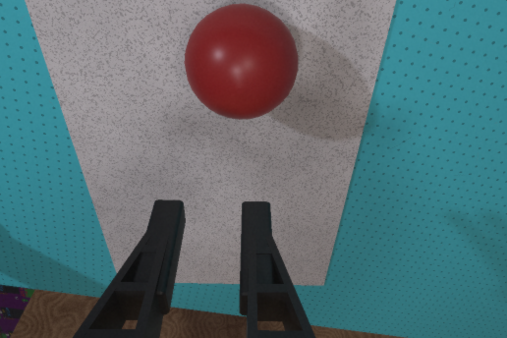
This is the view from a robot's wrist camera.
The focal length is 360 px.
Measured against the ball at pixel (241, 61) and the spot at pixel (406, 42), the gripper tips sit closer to the ball at pixel (241, 61).
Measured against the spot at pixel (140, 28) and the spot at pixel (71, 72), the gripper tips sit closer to the spot at pixel (140, 28).
